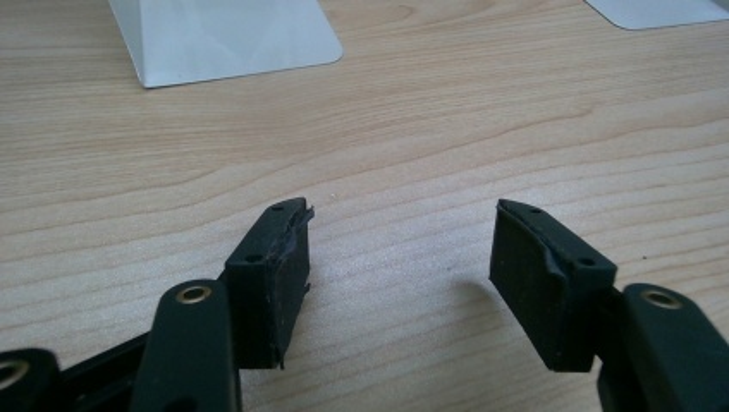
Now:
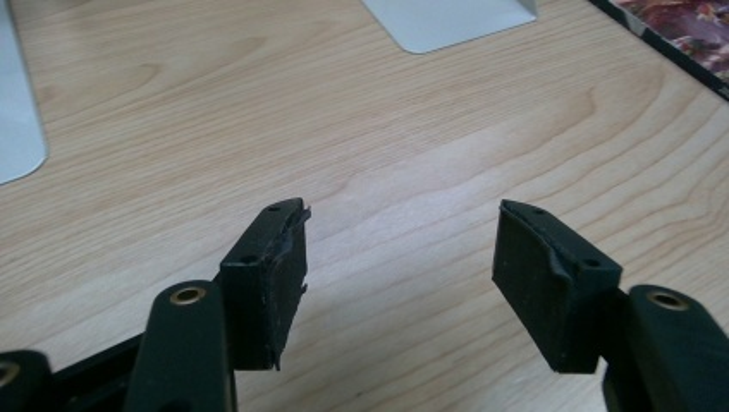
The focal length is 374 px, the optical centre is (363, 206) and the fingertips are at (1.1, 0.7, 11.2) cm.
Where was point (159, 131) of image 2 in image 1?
[425, 50]
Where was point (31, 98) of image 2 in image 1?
[324, 14]
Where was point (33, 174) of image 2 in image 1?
[336, 63]
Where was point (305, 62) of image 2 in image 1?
[531, 22]
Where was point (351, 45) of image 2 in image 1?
[568, 16]
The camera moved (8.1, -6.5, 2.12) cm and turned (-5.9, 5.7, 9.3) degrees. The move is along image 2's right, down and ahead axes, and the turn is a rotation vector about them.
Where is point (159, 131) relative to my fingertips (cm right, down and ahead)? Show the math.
Same point in image 1: (425, 50)
Lens distortion: small
Without the rotation = (425, 50) rotated by (5.9, -5.7, -9.3) degrees = (359, -1)
Disparity in x = 359 − 159 = 200 px
Pixels from centre = 359 − 363 = -4 px
Depth = (focal length × move right − pixels from centre × move ahead) / disparity = (374 × 8.1 − (-4) × 2.12) / 200 = (3029.4 − (-8.48)) / 200 = 3037.88 / 200 = 15.2 cm
Right of the camera = (x − centre x) × depth / focal length = (159 − 363) × 15.2 / 374 = -8.3 cm
Down from the camera = (y − centre y) × depth / focal length = (131 − 206) × 15.2 / 374 = -3.0 cm
Offset = (right, down, depth) − fingertips = (-8.3, -3.0, 15.2) − (1.1, 0.7, 11.2) = (-9.4, -3.7, 4.0) cm
Between the fingers? no
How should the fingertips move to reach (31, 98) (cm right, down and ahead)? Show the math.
Same point in image 1: (324, 14)
Lens distortion: small
Without the rotation = (324, 14) rotated by (5.9, -5.7, -9.3) degrees = (246, -29)
Disparity in x = 246 − 31 = 215 px
Pixels from centre = 246 − 363 = -117 px
Depth = (focal length × move right − pixels from centre × move ahead) / disparity = (374 × 8.1 − (-117) × 2.12) / 215 = (3029.4 − (-248.04)) / 215 = 3277.44 / 215 = 15.2 cm
Right of the camera = (x − centre x) × depth / focal length = (31 − 363) × 15.2 / 374 = -13.5 cm
Down from the camera = (y − centre y) × depth / focal length = (98 − 206) × 15.2 / 374 = -4.4 cm
Offset = (right, down, depth) − fingertips = (-13.5, -4.4, 15.2) − (1.1, 0.7, 11.2) = (-14.6, -5.1, 4.0) cm
Between the fingers? no
